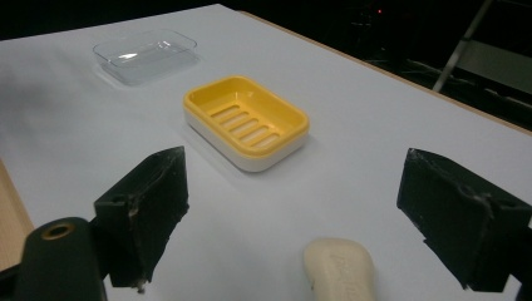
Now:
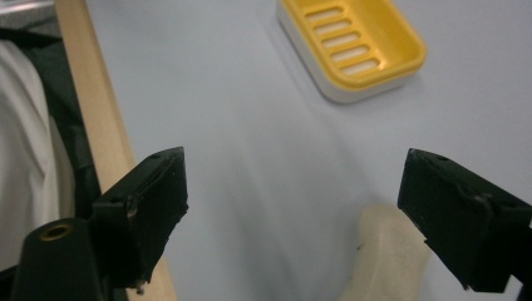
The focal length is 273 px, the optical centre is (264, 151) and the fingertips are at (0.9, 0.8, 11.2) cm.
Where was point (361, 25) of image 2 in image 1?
[257, 113]
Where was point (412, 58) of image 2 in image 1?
[299, 123]
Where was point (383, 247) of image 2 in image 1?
[329, 274]
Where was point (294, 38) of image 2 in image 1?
[206, 134]
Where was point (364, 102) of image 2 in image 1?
[278, 166]
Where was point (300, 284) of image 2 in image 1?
out of view
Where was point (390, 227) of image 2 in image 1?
[329, 255]
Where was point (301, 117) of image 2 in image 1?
[228, 192]
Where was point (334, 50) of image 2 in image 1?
[241, 135]
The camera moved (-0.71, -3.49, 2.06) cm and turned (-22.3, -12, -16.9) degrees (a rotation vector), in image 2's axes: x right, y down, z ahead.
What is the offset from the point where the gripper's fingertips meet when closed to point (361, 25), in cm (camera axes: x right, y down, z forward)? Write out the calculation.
Match in image 1: (257, 113)
Lens distortion: small
Corrected for the turn = (257, 113) rotated by (22.3, 12, 16.9) degrees = (349, 0)
Shift in y = 0 − 25 = -25 px
Pixels from centre = 0 − 151 = -151 px
Depth = (focal length × move down − pixels from centre × move ahead) ÷ shift = (273 × (-3.49) − (-151) × 2.06) ÷ (-25) = (-952.77 − (-311.06)) ÷ (-25) = -641.71 ÷ (-25) = 25.7 cm
Right of the camera = (x − centre x) × depth ÷ focal length = (361 − 264) × 25.7 ÷ 273 = 9.1 cm
Down from the camera = (y − centre y) × depth ÷ focal length = (25 − 151) × 25.7 ÷ 273 = -11.9 cm
Offset = (right, down, depth) − fingertips = (9.1, -11.9, 25.7) − (0.9, 0.8, 11.2) = (8.2, -12.7, 14.5) cm
Between the fingers? no
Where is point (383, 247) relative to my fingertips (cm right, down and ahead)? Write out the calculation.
Match in image 1: (329, 274)
Lens distortion: small
Corrected for the turn = (329, 274) rotated by (22.3, 12, 16.9) degrees = (360, 186)
Shift in y = 186 − 247 = -61 px
Pixels from centre = 186 − 151 = 35 px
Depth = (focal length × move down − pixels from centre × move ahead) ÷ shift = (273 × (-3.49) − 35 × 2.06) ÷ (-61) = (-952.77 − 72.1) ÷ (-61) = -1024.87 ÷ (-61) = 16.8 cm
Right of the camera = (x − centre x) × depth ÷ focal length = (383 − 264) × 16.8 ÷ 273 = 7.3 cm
Down from the camera = (y − centre y) × depth ÷ focal length = (247 − 151) × 16.8 ÷ 273 = 5.9 cm
Offset = (right, down, depth) − fingertips = (7.3, 5.9, 16.8) − (0.9, 0.8, 11.2) = (6.4, 5.1, 5.6) cm
Between the fingers? no
